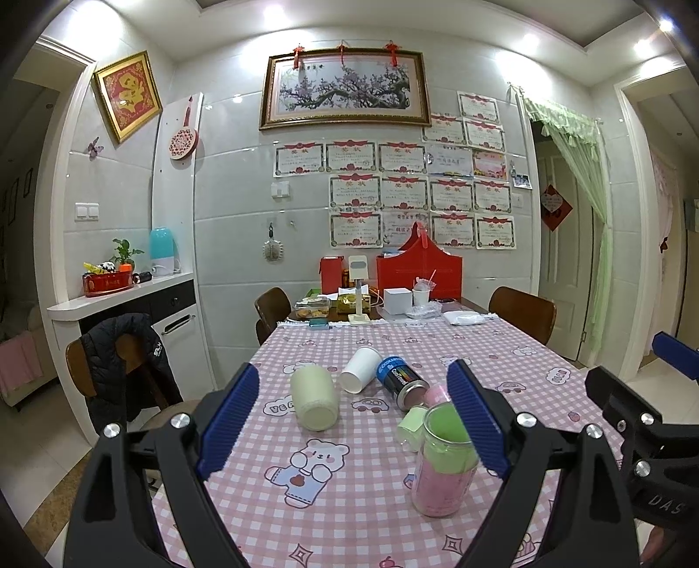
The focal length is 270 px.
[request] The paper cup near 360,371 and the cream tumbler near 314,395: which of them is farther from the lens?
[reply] The paper cup, it's more distant.
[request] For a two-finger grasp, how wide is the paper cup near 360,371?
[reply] About 5.8 cm.
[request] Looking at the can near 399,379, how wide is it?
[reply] About 5.8 cm across.
